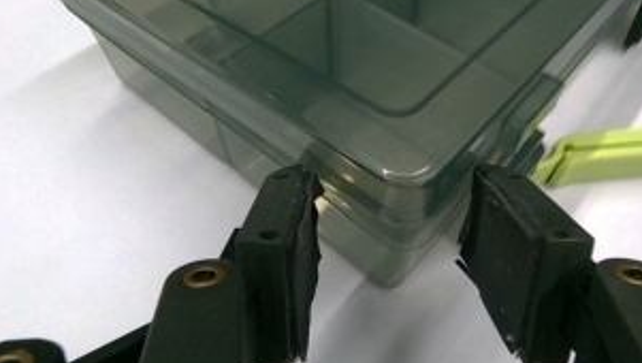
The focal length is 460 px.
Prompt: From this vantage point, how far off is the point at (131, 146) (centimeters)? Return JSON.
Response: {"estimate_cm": 16.1}

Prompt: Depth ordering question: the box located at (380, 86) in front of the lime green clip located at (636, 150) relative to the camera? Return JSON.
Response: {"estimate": true}

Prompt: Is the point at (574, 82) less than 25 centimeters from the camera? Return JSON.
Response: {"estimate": true}

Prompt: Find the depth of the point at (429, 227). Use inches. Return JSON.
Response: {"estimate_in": 3.6}

